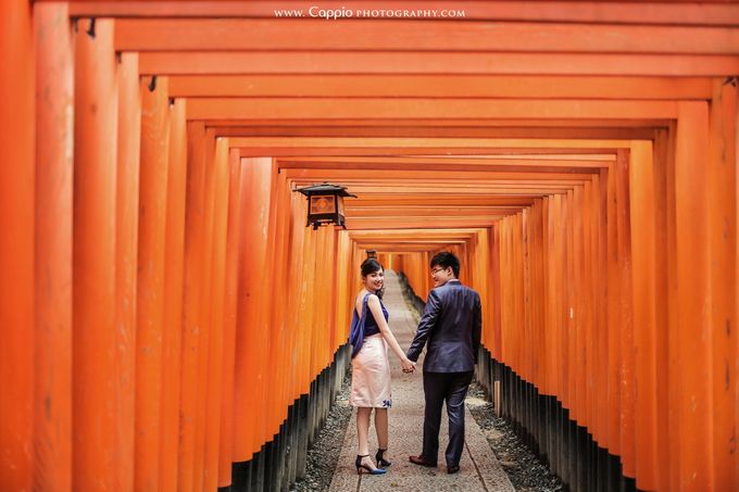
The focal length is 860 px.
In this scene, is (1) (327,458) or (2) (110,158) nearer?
(2) (110,158)

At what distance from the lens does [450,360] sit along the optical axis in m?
7.58

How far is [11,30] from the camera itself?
100.0 inches

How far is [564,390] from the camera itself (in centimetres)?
755

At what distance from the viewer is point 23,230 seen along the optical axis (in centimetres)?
260

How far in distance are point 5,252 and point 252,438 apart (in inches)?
135

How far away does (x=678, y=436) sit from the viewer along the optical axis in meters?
4.15

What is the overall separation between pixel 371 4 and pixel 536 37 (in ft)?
2.30

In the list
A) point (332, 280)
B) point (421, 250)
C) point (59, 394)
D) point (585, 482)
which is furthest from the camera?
point (421, 250)

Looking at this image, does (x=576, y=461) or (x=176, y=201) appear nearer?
(x=176, y=201)

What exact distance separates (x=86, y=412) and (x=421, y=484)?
4853 millimetres

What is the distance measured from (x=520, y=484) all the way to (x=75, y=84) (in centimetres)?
622

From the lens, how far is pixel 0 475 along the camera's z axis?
8.68 feet

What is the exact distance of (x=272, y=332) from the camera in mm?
6598

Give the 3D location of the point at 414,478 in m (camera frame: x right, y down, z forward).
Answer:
(0.40, 2.08, 7.68)

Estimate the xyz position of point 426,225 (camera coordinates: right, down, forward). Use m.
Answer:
(0.78, -0.28, 11.72)

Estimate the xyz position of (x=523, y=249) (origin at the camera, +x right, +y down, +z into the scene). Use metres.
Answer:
(1.77, 0.04, 9.88)

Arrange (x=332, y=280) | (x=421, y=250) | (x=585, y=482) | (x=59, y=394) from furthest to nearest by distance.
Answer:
(x=421, y=250), (x=332, y=280), (x=585, y=482), (x=59, y=394)

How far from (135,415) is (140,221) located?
84 cm

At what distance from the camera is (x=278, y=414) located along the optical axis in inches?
272

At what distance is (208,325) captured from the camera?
15.8ft

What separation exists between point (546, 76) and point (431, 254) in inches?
759

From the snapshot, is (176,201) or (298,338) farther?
(298,338)
